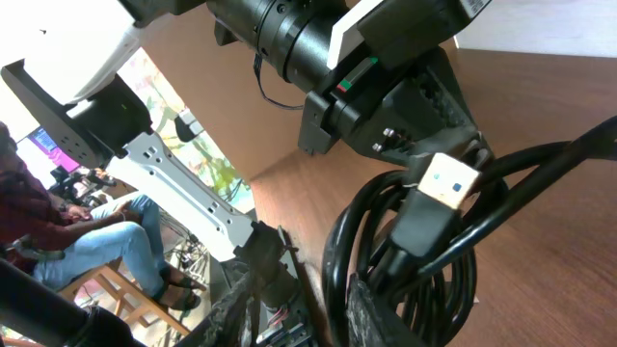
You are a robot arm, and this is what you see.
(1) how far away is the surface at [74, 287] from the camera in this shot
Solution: about 59.5 in
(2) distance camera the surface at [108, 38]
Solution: about 9.4 in
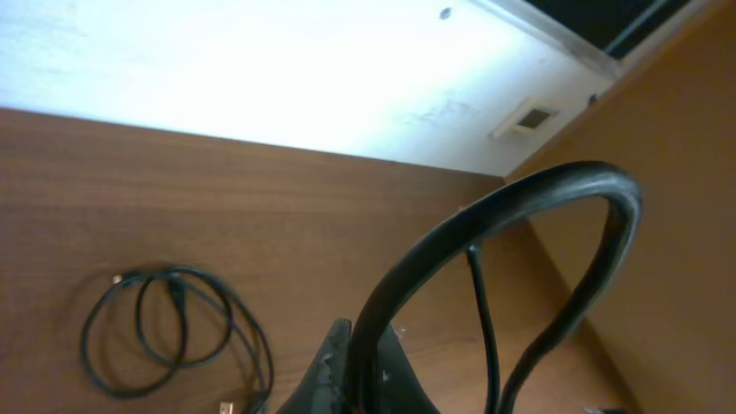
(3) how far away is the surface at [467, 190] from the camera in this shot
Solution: about 38.4 in
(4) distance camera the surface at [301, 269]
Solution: about 22.6 in
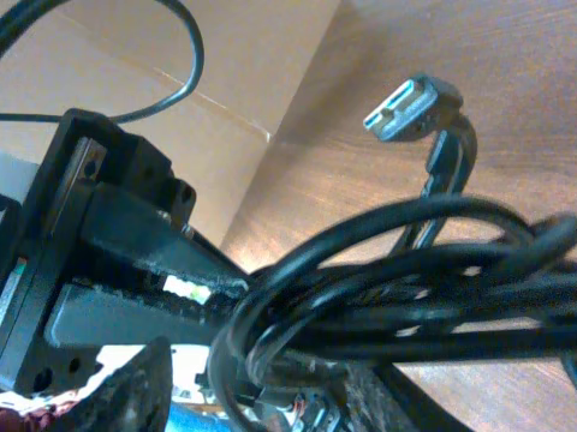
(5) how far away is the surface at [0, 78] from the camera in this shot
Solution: about 29.4 in
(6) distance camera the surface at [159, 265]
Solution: about 4.8 in
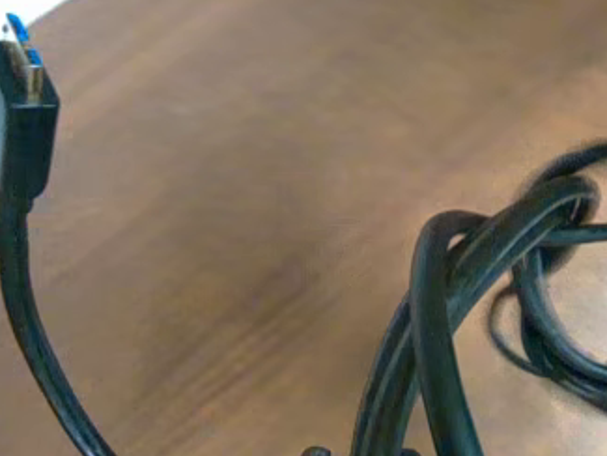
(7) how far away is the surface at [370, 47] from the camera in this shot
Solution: about 21.5 in
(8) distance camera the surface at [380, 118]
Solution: about 20.1 in
